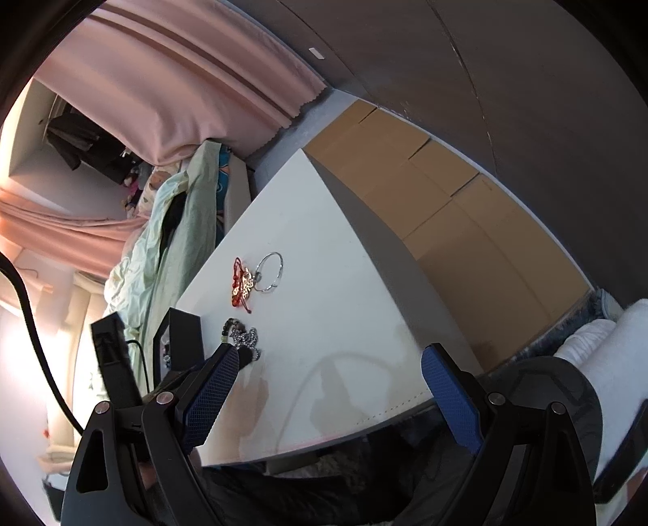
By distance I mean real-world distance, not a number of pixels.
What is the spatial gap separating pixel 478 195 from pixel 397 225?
0.864 ft

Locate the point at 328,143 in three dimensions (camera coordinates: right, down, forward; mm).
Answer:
(6, -690, 1147)

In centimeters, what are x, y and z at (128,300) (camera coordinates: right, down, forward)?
(-90.2, 10.0, 86.9)

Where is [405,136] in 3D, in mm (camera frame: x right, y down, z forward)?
(301, -550, 820)

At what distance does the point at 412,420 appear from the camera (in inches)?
19.79

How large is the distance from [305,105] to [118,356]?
74.89 inches

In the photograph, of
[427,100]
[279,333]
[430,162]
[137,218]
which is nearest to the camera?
[279,333]

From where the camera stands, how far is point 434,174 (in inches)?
27.10

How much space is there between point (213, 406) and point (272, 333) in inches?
6.65

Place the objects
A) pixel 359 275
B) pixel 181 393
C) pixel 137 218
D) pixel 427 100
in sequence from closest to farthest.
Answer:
1. pixel 181 393
2. pixel 359 275
3. pixel 427 100
4. pixel 137 218

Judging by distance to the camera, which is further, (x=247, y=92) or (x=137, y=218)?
(x=137, y=218)

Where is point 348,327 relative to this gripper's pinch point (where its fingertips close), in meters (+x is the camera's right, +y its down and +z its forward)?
(0.015, 0.000, 0.059)

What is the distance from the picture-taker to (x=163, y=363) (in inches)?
14.11

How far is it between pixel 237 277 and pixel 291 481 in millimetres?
480

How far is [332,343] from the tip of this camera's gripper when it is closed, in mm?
67

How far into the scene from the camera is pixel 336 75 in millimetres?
1055

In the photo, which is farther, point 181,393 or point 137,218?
point 137,218

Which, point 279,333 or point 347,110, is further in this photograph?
point 347,110

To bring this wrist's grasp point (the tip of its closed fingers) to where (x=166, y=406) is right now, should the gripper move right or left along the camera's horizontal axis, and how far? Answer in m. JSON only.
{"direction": "left", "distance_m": 0.055}

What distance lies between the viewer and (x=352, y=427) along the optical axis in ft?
0.504

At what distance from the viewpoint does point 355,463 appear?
522mm

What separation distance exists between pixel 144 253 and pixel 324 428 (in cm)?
143.6

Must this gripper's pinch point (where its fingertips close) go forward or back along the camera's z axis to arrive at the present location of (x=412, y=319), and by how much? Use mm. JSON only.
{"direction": "forward", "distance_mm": 38}

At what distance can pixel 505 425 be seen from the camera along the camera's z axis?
0.175 feet

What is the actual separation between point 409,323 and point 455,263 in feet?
1.633

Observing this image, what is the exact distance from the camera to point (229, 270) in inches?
14.46

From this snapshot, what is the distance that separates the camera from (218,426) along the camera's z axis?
0.864 ft
